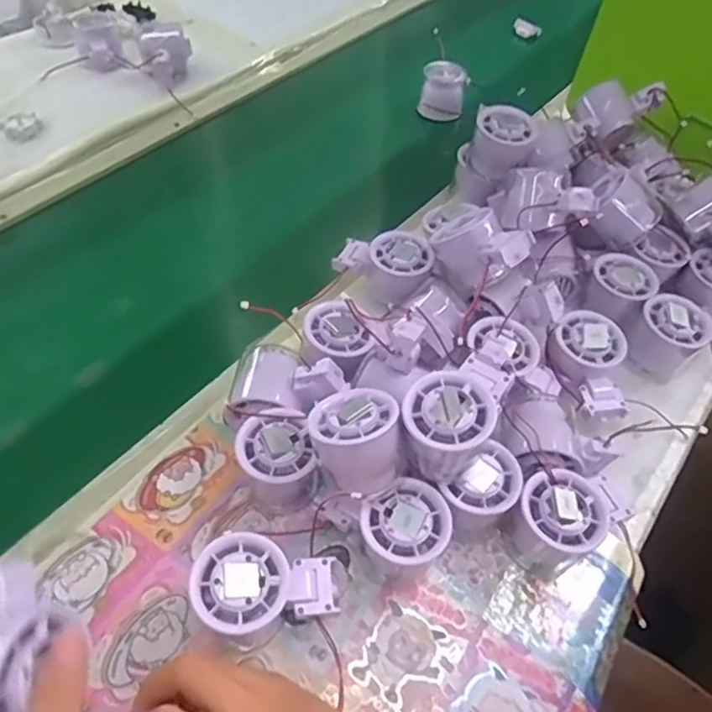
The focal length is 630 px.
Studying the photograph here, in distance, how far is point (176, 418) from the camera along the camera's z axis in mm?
510

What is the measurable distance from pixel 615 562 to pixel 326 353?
0.861 feet

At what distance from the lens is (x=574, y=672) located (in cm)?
41.1

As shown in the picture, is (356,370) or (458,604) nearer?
(458,604)

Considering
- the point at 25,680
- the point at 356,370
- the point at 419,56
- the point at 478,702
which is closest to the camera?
the point at 25,680

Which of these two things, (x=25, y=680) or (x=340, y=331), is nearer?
(x=25, y=680)

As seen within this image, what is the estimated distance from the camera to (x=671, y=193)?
25.40 inches

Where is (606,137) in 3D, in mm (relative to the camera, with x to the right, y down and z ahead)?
(270, -236, 675)

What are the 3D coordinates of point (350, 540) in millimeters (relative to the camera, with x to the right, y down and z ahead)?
(-4, 131, 444)

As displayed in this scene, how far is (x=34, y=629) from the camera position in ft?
0.882

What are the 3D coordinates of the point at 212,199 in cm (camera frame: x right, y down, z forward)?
(-32.4, -35.2, 140.7)

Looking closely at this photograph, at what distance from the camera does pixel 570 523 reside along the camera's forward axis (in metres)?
0.411

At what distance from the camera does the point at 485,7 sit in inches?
49.42

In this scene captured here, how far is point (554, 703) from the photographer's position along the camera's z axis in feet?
1.301

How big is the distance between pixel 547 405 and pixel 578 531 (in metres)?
0.103

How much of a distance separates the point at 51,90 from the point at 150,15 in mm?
240

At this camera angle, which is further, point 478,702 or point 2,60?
point 2,60

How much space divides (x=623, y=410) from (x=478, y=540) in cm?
16.3

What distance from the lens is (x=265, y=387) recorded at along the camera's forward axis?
1.516 feet

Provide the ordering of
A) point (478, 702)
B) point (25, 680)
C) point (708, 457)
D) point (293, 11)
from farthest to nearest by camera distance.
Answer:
point (293, 11)
point (708, 457)
point (478, 702)
point (25, 680)

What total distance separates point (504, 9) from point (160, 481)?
1.229 m

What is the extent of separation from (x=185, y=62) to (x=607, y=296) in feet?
2.003

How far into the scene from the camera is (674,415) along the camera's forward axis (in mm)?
544
